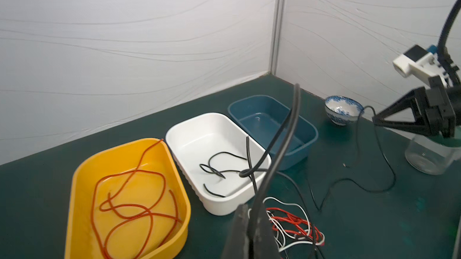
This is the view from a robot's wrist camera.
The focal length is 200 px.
Going straight from the bowl located at 344,106 to the blue tub located at 257,112 covers 29.7 cm.
The true width of the bowl located at 344,106 is 11.2 cm.
The range from the camera to the bowl located at 344,106 is 67.6 cm.
The distance between the lens and the blue tub located at 257,112 is 65.9 cm.
